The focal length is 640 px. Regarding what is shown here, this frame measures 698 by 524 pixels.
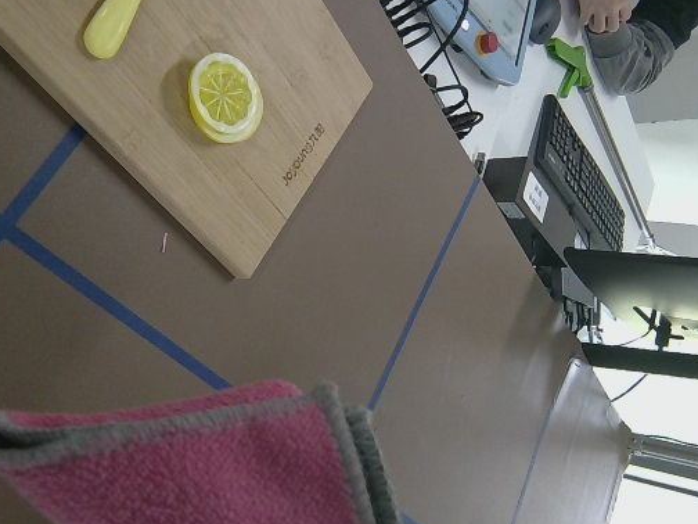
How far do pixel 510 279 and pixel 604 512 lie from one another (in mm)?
599

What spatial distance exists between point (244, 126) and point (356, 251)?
20.0cm

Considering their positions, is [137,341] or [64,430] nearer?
[64,430]

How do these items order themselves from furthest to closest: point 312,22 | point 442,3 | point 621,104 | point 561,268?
1. point 621,104
2. point 561,268
3. point 442,3
4. point 312,22

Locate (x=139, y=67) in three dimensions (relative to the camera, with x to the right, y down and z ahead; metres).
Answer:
(-0.142, -0.132, 0.439)

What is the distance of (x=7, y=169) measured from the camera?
1.301 feet

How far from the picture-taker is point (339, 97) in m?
0.59

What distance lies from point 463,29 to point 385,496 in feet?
2.75

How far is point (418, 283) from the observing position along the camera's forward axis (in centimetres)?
72.0

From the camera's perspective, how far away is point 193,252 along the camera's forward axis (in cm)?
49.9

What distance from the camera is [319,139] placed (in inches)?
22.52

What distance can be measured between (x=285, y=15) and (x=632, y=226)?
126.2cm

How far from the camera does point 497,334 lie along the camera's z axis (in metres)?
0.86

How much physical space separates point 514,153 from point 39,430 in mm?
1004

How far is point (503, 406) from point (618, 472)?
52.2cm

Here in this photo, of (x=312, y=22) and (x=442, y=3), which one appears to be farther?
(x=442, y=3)

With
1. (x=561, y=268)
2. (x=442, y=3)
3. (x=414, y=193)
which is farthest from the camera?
(x=561, y=268)

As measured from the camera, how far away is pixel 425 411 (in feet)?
2.44

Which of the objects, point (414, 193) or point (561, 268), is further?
point (561, 268)

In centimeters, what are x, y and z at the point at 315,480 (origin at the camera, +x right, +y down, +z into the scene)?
(-0.9, 5.8, 17.3)

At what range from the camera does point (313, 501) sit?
6.81 inches

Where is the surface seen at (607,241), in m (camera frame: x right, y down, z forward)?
(0.553, -0.043, 1.368)

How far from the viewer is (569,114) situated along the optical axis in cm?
124.5
